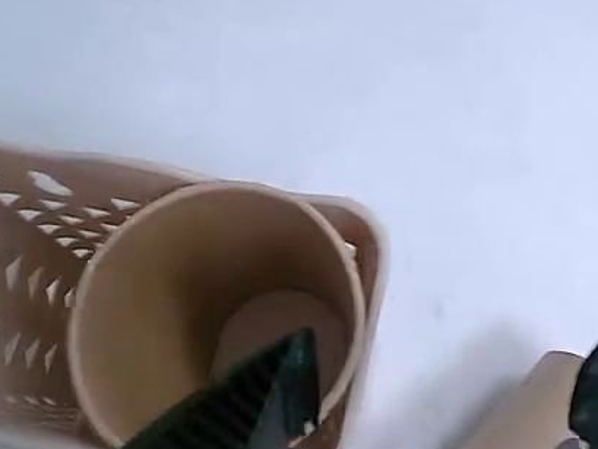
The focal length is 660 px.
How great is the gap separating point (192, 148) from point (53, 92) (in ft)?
0.270

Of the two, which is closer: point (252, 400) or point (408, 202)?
point (252, 400)

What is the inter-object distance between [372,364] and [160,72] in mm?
190

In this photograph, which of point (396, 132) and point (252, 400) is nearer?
point (252, 400)

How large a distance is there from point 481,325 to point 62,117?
0.241m

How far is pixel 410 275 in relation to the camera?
317mm

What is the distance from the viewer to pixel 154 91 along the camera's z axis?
1.180 feet

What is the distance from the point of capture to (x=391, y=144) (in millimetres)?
336

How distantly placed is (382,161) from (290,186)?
0.159 feet

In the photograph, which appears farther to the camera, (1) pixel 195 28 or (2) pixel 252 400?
(1) pixel 195 28

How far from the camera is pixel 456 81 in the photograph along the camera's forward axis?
342mm

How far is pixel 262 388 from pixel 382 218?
0.726 feet

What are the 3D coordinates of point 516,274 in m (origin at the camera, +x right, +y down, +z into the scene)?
(0.105, 0.024, 0.311)

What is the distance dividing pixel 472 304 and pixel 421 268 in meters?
0.030

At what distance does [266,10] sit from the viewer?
36.5 centimetres

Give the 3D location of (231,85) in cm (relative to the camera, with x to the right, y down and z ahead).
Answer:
(-3.5, -7.3, 35.6)

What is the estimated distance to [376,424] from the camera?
0.300 meters

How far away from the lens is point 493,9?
35.1 centimetres

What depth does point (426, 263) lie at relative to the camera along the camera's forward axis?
31.8 centimetres

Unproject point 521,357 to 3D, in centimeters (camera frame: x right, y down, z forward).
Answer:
(10.4, 6.2, 30.0)

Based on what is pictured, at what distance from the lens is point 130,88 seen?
0.362 m
